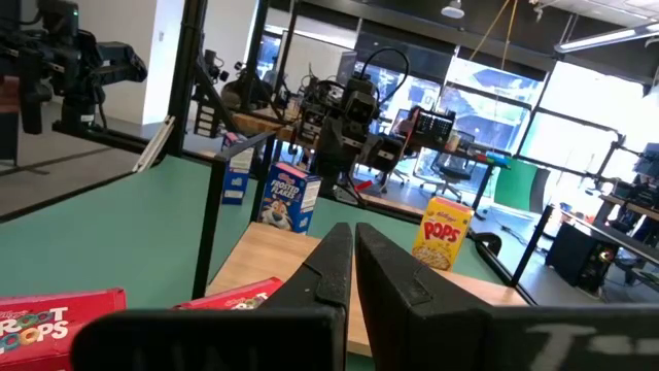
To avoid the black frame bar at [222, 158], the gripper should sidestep right.
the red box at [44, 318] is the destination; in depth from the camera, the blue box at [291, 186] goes closer
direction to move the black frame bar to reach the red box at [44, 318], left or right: left
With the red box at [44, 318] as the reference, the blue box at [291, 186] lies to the right in the picture.
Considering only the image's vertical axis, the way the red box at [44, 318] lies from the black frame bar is down.
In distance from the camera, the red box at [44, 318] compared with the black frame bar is closer.
